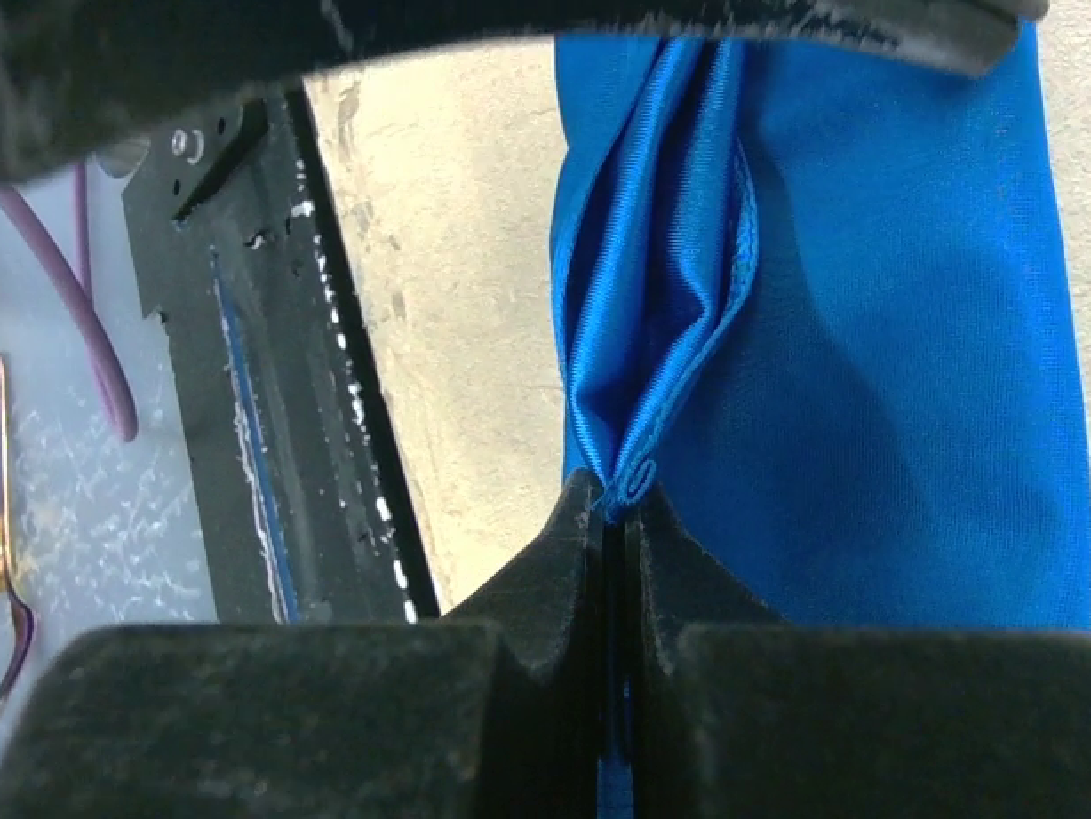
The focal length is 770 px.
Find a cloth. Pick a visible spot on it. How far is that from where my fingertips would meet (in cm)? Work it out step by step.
Where the fingertips would meet: at (615, 484), depth ≈ 15.0 cm
Cloth: at (811, 290), depth ≈ 14.8 cm
Forward = object depth − fingertip depth = 14.8 − 15.0 = -0.2 cm
Right of the fingertips ≈ 3.8 cm
Down from the fingertips ≈ -3.7 cm
Total distance = √(forward² + right² + down²) = √((-0.2)² + 3.8² + (-3.7)²) = 5.3 cm
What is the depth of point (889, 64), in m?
0.14
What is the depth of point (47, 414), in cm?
41.4
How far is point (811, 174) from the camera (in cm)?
14.8
